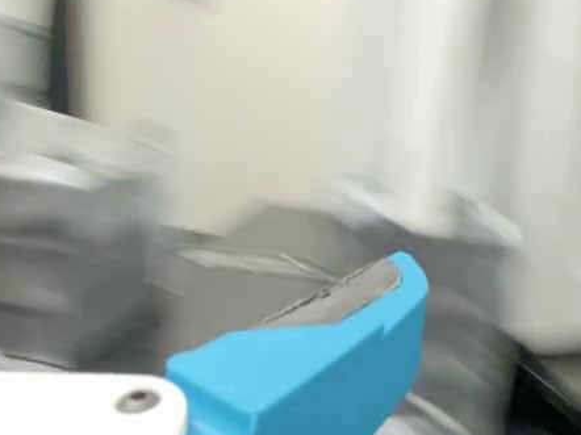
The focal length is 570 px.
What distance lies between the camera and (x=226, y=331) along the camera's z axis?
1.310ft

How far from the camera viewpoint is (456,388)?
287 mm

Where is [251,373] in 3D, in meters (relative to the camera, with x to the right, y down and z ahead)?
(-0.005, 0.020, 0.076)

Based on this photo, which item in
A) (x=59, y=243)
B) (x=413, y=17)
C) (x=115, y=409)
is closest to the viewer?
(x=115, y=409)

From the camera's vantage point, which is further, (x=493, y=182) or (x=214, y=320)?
(x=214, y=320)

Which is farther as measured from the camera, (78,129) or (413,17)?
(78,129)

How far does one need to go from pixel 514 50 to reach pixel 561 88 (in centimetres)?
4.0

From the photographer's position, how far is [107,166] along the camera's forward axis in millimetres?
353

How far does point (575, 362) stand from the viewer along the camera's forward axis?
12.34 inches

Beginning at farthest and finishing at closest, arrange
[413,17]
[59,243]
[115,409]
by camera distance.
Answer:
[59,243]
[413,17]
[115,409]

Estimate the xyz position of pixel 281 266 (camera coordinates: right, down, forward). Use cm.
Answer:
(-0.8, 4.4, 52.3)

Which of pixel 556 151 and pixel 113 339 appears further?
pixel 113 339

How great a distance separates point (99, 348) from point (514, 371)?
9.83 inches

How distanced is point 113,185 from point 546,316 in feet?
0.86

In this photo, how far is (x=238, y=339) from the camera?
8.3 centimetres

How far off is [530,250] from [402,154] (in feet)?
0.30

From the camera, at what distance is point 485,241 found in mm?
265

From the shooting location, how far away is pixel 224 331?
399 millimetres

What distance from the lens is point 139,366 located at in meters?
0.36

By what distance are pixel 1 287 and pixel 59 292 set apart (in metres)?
0.04

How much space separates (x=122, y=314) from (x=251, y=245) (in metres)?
0.19

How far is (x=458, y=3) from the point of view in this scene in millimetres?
251

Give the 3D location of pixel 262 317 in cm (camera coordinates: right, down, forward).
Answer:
(-2.0, 7.2, 41.8)
